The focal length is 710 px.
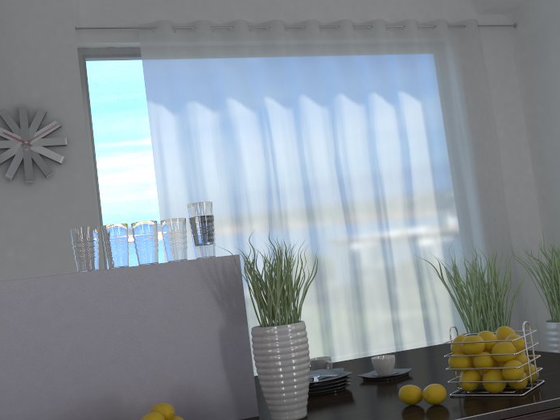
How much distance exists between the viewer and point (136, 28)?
5014 millimetres

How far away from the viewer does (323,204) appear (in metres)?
5.31

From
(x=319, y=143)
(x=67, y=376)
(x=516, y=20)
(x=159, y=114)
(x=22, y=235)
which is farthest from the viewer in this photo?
(x=516, y=20)

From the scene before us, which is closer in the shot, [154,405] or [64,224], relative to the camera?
[154,405]

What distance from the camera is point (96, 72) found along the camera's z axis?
16.7 feet

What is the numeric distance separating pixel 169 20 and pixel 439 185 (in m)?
2.41

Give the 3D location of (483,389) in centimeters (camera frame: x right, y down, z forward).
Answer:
(55, 48, 192)

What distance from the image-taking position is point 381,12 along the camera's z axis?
5.74 m

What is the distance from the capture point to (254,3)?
5.40 m

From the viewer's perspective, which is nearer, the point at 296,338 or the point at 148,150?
the point at 296,338

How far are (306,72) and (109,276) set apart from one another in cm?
378

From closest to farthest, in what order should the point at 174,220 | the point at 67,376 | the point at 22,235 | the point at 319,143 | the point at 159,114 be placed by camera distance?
the point at 67,376
the point at 174,220
the point at 22,235
the point at 159,114
the point at 319,143

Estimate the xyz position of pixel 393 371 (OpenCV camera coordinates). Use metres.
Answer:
(0.38, 0.54, 2.38)

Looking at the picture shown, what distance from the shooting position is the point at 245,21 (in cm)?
525

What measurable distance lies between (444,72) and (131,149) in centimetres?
255

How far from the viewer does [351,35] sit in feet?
18.0

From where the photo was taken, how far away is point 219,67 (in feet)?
17.0

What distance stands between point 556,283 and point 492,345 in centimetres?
364

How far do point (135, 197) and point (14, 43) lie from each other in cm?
129

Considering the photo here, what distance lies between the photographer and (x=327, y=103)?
5363 millimetres

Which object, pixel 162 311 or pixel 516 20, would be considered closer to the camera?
pixel 162 311

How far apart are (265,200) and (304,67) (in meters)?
1.09

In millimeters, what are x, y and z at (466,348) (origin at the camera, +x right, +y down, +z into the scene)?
(486, 362, 1860)
